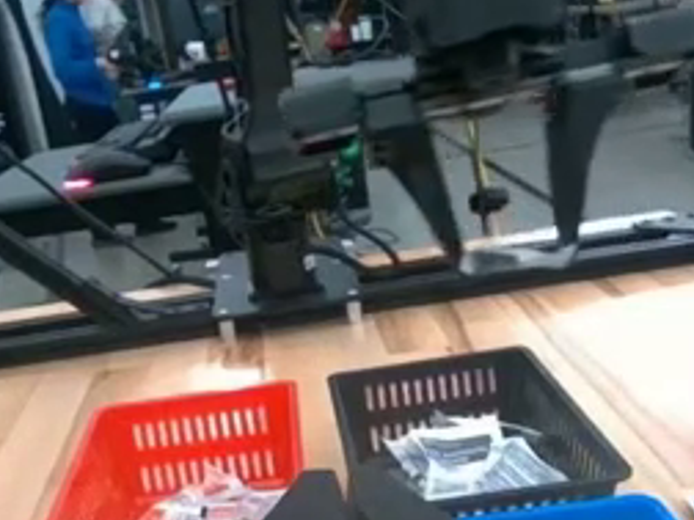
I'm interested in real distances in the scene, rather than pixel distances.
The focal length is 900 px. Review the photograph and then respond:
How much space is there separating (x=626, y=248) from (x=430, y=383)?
1.197 feet

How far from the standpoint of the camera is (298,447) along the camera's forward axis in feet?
1.462

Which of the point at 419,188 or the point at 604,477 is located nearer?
the point at 604,477

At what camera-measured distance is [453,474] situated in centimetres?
40.9

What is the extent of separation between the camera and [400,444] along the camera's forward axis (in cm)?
44.0

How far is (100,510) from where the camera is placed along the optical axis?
42.1cm

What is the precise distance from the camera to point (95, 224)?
42.99 inches

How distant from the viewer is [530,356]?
49.5 cm

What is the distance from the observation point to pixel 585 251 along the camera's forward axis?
81.2 centimetres

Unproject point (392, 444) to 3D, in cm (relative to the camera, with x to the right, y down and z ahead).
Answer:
(2.2, 9.2, 44.2)

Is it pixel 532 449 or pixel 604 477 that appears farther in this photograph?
pixel 532 449

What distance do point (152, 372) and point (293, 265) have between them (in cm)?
15.2

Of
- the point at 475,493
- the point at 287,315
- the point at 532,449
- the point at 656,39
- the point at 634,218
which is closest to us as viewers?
the point at 475,493

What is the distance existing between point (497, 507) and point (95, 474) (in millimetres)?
200

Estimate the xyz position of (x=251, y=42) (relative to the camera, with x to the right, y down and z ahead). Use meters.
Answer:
(-0.072, -0.160, 0.679)

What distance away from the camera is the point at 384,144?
413 mm

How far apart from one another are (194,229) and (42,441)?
646 mm

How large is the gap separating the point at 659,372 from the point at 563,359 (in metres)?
0.066

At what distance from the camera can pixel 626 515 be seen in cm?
33.2

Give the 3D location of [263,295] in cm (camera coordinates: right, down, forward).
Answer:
(-7.3, 3.1, 76.2)

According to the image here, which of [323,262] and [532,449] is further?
[323,262]

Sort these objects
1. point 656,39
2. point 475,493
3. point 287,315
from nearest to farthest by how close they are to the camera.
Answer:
1. point 475,493
2. point 656,39
3. point 287,315

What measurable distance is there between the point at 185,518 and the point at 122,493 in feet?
0.165
